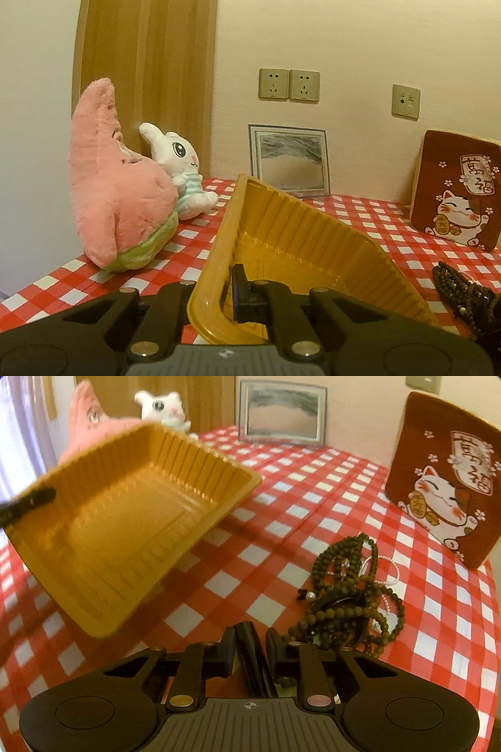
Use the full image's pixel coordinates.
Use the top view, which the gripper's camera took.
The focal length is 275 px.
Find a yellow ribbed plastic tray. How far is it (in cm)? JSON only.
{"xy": [307, 227], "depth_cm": 32.5}
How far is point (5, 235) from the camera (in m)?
0.52
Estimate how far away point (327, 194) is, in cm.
66.0
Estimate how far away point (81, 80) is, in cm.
31.0
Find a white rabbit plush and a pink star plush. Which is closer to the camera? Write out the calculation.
White rabbit plush: at (178, 165), depth ≈ 45.3 cm
Pink star plush: at (116, 198), depth ≈ 27.1 cm
Compare the depths: 27.1 < 45.3
Closer: pink star plush
